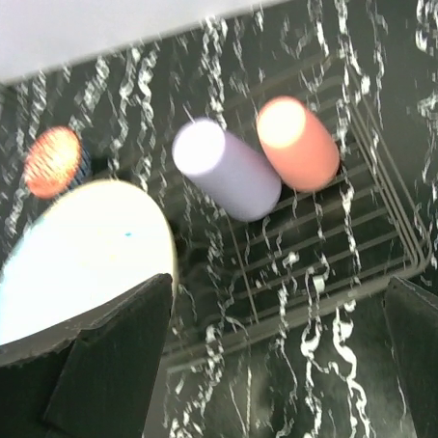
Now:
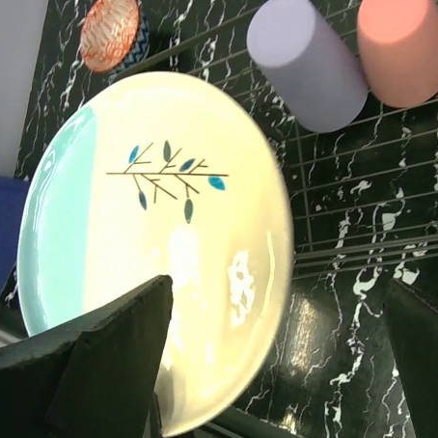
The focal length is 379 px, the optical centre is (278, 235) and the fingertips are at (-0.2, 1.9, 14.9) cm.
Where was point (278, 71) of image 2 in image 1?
[202, 178]
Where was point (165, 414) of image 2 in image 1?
out of view
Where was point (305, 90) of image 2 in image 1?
[227, 189]
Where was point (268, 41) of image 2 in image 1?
[190, 156]
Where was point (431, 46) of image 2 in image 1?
[318, 145]
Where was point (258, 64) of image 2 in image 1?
[185, 175]
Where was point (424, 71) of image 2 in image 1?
[318, 162]
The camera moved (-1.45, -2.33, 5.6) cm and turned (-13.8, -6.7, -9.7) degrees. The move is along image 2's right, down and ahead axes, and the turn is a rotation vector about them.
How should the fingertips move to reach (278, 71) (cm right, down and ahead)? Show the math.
Match in image 1: (202, 178)
Lens distortion: small
Corrected for the turn = (202, 178) rotated by (13.8, 6.7, 9.7) degrees = (263, 72)
Shift in x = 263 − 278 = -15 px
Pixels from centre = 263 − 278 = -15 px
Depth = (focal length × move right − pixels from centre × move ahead) ÷ shift = (379 × (-1.45) − (-15) × 5.6) ÷ (-15) = (-549.55 − (-84)) ÷ (-15) = -465.55 ÷ (-15) = 31.0 cm
Right of the camera = (x − centre x) × depth ÷ focal length = (278 − 278) × 31.0 ÷ 379 = 0.0 cm
Down from the camera = (y − centre y) × depth ÷ focal length = (71 − 235) × 31.0 ÷ 379 = -13.4 cm
Offset = (right, down, depth) − fingertips = (0.0, -13.4, 31.0) − (-0.2, 1.9, 14.9) = (0.2, -15.3, 16.1) cm
Would the fingertips close on that exact spot? no
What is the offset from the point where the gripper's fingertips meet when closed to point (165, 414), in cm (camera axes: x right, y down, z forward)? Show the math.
Match in image 1: out of view, so can't triangulate
Depth ≈ 20.2 cm
Right of the camera = (x − centre x) × depth ÷ focal length = (165 − 278) × 20.2 ÷ 379 = -6.0 cm
Down from the camera = (y − centre y) × depth ÷ focal length = (414 − 235) × 20.2 ÷ 379 = 9.5 cm
Offset = (right, down, depth) − fingertips = (-6.0, 9.5, 20.2) − (-0.2, 1.9, 14.9) = (-5.8, 7.6, 5.3) cm
Would the fingertips close on that exact spot? no
